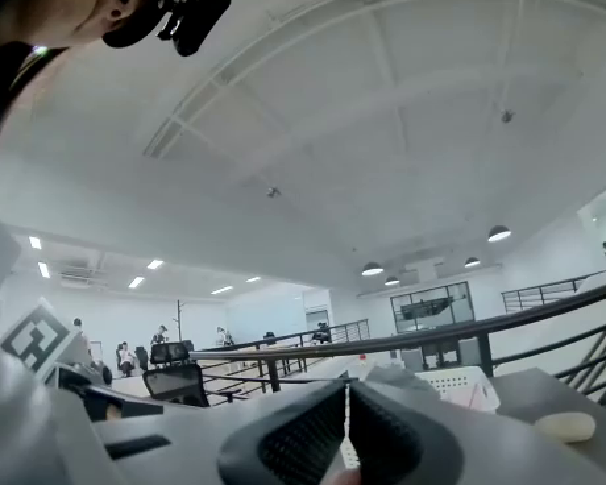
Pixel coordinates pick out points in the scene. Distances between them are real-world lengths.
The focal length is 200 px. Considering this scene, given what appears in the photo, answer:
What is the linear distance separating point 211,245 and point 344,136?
2.455 m

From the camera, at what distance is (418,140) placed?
271.7cm

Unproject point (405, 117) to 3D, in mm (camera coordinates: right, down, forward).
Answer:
(1327, -1830, 2439)

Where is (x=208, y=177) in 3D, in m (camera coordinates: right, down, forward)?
(-1.409, -0.986, 2.975)

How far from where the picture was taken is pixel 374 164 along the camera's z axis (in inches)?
126.11

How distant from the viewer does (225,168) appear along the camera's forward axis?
3036mm

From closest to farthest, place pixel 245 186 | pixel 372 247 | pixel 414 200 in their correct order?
1. pixel 245 186
2. pixel 414 200
3. pixel 372 247

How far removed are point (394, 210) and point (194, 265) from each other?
13.005 feet

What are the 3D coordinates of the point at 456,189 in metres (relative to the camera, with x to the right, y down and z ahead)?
(3.094, -1.265, 3.404)

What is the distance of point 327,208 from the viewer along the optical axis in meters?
4.128

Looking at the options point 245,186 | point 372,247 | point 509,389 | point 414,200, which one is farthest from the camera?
point 372,247

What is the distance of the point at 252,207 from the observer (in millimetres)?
3506

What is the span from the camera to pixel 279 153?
296.8 centimetres

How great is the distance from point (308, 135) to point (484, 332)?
296.9 centimetres

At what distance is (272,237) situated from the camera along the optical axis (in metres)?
3.764

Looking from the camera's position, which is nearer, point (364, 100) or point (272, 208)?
point (364, 100)

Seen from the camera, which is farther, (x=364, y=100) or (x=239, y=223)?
(x=239, y=223)

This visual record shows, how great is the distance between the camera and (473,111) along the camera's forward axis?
2.029 meters

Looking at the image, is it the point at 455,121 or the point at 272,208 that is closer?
the point at 455,121

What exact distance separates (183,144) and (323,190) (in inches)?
91.00

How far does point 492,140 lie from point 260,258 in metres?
4.441

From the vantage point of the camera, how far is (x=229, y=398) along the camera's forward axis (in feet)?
4.182

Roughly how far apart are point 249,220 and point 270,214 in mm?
471
